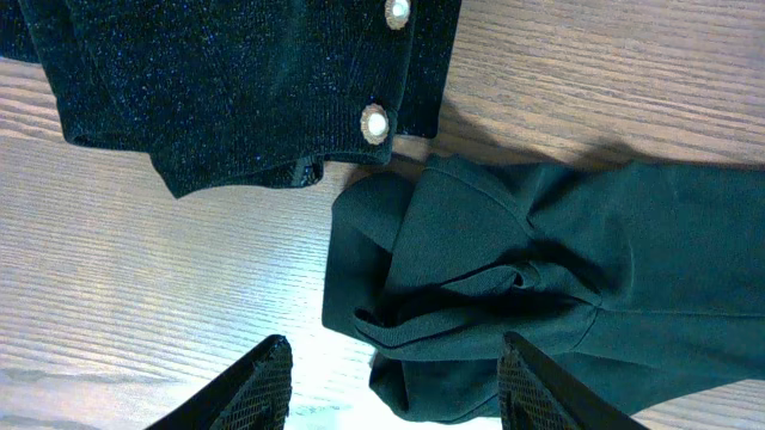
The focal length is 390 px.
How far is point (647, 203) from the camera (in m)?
0.287
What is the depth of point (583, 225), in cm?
28.4
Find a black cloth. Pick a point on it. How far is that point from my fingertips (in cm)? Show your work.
Where the fingertips would meet: pixel (381, 352), depth ≈ 9.5 cm
Black cloth: pixel (227, 85), depth ≈ 25.0 cm
Forward = object depth − fingertip depth = 25.0 − 9.5 = 15.5 cm
Right of the fingertips ≈ -10.1 cm
Down from the fingertips ≈ -11.8 cm
Straight-line distance = √(forward² + right² + down²) = √(15.5² + (-10.1)² + (-11.8)²) = 21.9 cm
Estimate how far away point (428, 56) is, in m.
0.283
